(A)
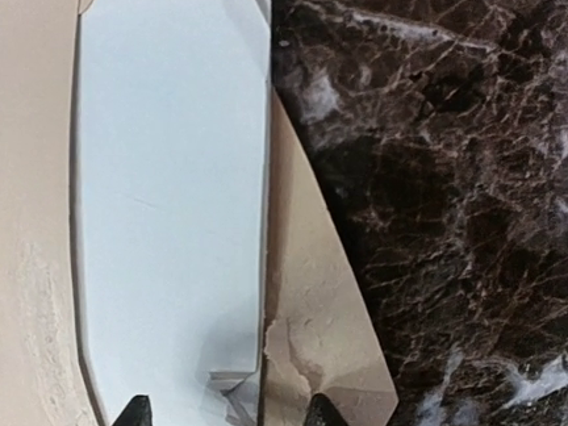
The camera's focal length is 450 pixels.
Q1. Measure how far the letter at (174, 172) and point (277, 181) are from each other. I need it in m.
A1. 0.024 m.

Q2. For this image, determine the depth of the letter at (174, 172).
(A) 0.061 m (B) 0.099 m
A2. (B) 0.099 m

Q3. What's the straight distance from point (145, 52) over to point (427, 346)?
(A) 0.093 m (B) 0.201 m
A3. (A) 0.093 m

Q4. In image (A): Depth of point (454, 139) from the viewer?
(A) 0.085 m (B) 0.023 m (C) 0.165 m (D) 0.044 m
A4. (A) 0.085 m

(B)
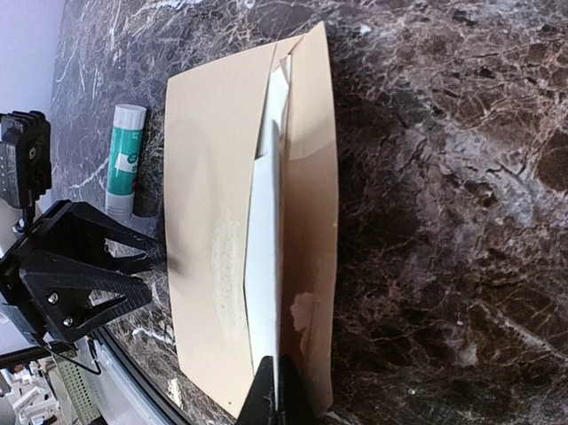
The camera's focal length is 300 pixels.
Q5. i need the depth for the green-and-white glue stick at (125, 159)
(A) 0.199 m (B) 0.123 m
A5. (A) 0.199 m

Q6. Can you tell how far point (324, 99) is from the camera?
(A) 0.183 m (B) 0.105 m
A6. (B) 0.105 m

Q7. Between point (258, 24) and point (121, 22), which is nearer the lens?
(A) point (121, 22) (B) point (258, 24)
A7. (B) point (258, 24)

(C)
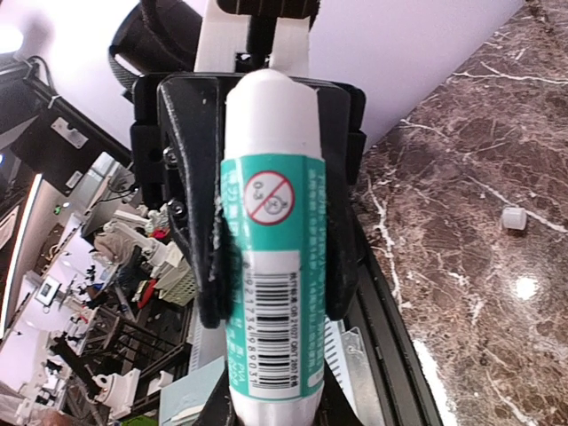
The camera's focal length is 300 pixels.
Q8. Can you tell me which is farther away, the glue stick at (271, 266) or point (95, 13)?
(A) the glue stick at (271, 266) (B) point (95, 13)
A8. (B) point (95, 13)

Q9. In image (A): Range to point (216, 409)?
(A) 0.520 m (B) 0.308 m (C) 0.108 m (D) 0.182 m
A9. (C) 0.108 m

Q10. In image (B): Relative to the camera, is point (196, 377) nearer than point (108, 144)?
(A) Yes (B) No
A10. (A) Yes

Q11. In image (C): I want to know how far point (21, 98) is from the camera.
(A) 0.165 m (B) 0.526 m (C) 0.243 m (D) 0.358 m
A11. (B) 0.526 m

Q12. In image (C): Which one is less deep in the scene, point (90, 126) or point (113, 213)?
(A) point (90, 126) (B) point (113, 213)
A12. (A) point (90, 126)

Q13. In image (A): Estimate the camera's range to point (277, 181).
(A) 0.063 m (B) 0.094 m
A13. (B) 0.094 m

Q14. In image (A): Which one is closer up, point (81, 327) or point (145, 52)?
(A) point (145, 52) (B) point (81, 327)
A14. (A) point (145, 52)

